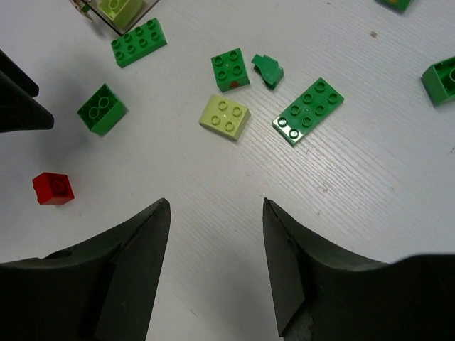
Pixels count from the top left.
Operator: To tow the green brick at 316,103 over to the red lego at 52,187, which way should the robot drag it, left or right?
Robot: left
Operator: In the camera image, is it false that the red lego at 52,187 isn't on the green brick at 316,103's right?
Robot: no
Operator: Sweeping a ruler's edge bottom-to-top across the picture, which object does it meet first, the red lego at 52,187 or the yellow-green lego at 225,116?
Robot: the red lego
